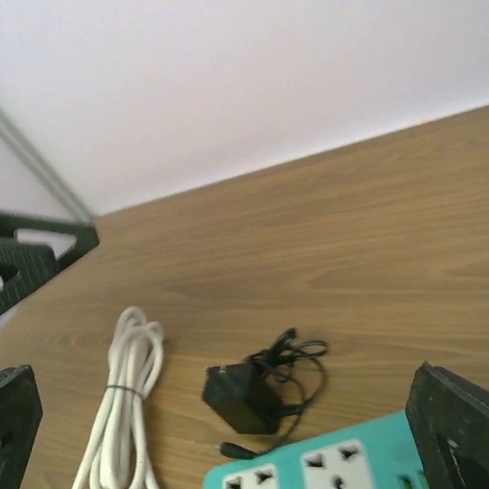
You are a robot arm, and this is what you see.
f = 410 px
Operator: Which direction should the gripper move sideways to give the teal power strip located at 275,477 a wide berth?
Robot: left
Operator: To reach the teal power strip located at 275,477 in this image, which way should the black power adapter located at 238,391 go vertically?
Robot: down
